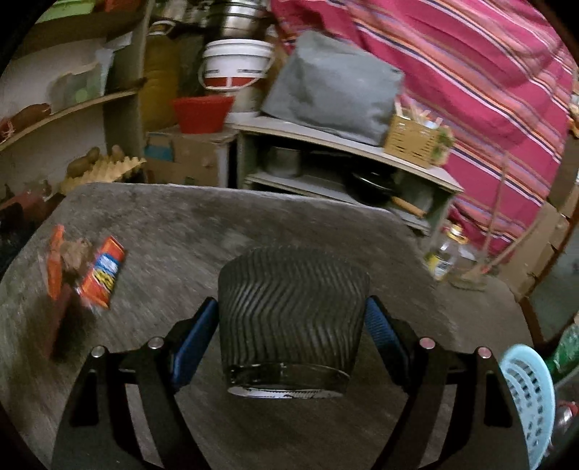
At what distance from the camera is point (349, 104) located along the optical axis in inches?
23.56

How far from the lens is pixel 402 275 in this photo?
0.27 m

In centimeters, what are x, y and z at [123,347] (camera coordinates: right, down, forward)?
(-16.1, 10.6, 14.9)

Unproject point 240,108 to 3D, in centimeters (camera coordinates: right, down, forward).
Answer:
(-20.6, -52.9, 78.4)

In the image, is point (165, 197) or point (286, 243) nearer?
point (286, 243)

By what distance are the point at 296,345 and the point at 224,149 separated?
0.66 metres

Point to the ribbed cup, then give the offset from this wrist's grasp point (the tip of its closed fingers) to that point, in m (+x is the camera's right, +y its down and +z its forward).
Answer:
(291, 315), offset (-0.001, -0.006, -0.045)

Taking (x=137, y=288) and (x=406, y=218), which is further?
(x=406, y=218)

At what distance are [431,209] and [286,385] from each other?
79.9cm

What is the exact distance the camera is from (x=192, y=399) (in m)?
0.13

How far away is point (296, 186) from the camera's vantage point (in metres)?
0.79

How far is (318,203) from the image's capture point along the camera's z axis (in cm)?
38.3

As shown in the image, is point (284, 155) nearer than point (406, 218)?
No

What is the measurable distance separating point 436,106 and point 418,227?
58.8 cm

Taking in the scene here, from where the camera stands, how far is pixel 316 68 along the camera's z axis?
566 mm

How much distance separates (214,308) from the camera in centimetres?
10.2

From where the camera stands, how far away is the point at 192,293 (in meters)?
0.22

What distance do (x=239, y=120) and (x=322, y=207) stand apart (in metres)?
0.64
